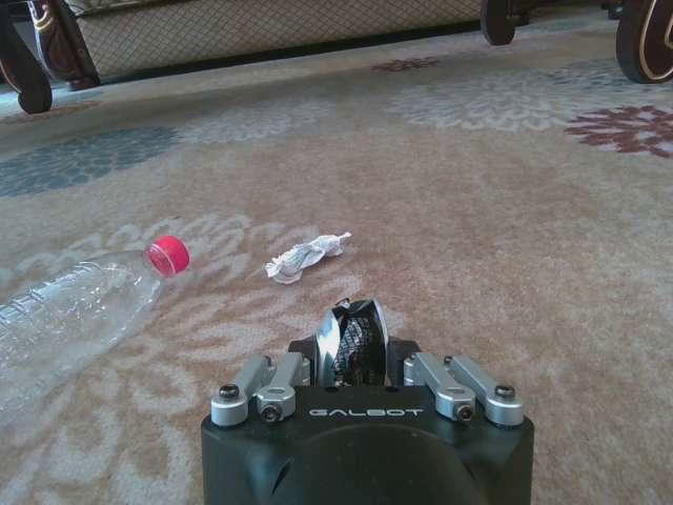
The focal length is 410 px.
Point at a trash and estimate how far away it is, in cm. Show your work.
Location: (286, 267)
Edges: (272, 277), (346, 232)
Apparent size = sqrt((346 - 272)**2 + (277 - 232)**2) = 87 px
Physical size ~ 7.3 cm
Distance from the camera = focal length * physical size / apparent size = 410 * 7.3 / 87 = 34.4 cm
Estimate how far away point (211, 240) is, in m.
0.416
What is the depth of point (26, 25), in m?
1.814
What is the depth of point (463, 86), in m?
0.842
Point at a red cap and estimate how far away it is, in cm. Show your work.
Location: (169, 255)
Edges: (157, 239), (181, 271)
Apparent size = sqrt((181 - 157)**2 + (271 - 239)**2) = 40 px
Physical size ~ 3.2 cm
Distance from the camera = focal length * physical size / apparent size = 410 * 3.2 / 40 = 32.8 cm
